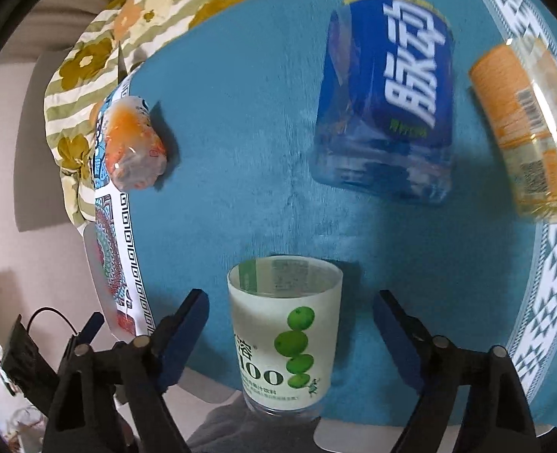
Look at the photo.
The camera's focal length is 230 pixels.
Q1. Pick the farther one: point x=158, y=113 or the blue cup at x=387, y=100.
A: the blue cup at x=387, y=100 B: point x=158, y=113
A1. B

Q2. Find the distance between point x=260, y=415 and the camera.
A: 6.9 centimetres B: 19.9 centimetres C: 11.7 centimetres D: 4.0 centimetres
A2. C

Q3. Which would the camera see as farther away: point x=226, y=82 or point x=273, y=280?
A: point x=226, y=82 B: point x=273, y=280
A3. A

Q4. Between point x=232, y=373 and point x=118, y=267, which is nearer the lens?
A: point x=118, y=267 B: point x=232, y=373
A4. B

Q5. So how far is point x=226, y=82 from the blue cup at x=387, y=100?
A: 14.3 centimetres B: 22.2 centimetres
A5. A

